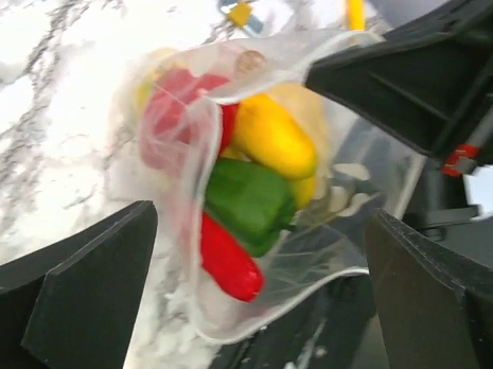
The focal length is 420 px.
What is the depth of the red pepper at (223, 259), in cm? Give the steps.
Real size: about 2.8 cm
Edge pixels: (208, 273), (239, 246)
Size in the image = sqrt((239 - 208)^2 + (273 - 246)^2) = 41 px
Distance = focal length * real size / size in the image = 420 * 2.8 / 41 = 28.7 cm
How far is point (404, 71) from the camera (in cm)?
20.7
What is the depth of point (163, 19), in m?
0.45
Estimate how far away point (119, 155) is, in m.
0.40
